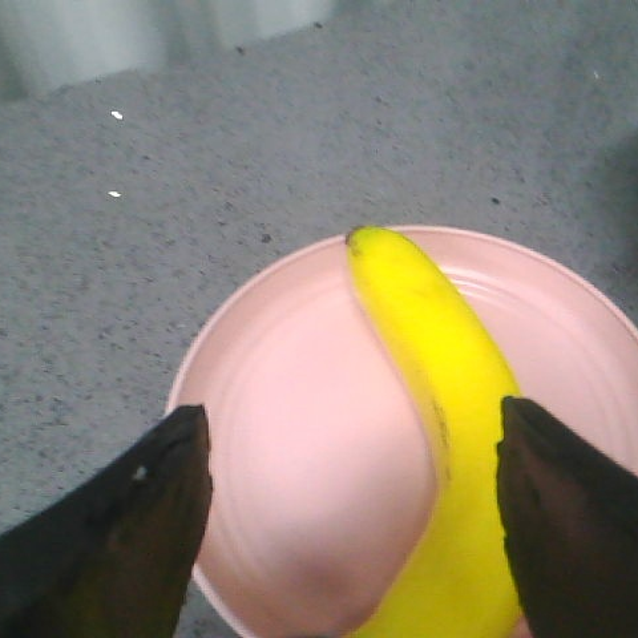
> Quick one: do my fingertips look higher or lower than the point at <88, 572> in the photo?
Higher.
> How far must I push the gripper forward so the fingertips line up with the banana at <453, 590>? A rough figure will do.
~6 centimeters.
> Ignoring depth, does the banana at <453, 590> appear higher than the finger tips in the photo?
No.
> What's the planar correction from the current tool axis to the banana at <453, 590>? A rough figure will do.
3 centimeters right / 8 centimeters down.
